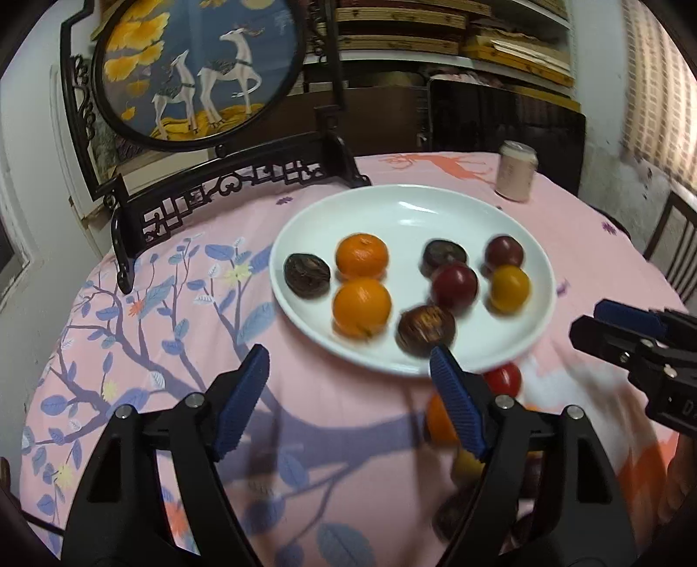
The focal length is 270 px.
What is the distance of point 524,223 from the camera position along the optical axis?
0.306 m

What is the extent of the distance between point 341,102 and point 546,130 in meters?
1.704

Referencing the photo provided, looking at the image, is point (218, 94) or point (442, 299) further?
point (218, 94)

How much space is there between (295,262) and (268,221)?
16.0cm

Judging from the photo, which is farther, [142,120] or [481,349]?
[142,120]

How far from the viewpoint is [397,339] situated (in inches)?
7.05

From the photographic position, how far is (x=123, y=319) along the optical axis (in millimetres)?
222

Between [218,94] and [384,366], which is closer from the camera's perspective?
[384,366]

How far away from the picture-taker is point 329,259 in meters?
0.256

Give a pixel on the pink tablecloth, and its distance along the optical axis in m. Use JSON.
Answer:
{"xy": [131, 349], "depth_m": 0.191}

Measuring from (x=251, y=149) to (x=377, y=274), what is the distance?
0.267 m

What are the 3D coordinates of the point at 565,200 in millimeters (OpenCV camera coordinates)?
(400, -140, 359)

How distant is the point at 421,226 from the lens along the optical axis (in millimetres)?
294

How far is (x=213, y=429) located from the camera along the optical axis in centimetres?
6.3

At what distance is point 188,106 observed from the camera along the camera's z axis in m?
0.248

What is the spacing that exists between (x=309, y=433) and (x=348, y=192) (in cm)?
25.6

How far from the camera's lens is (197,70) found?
22.6 cm

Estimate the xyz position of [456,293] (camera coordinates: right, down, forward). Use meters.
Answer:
(0.076, 0.012, 0.179)

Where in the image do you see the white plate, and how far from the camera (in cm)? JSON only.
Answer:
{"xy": [405, 210], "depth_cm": 31.0}
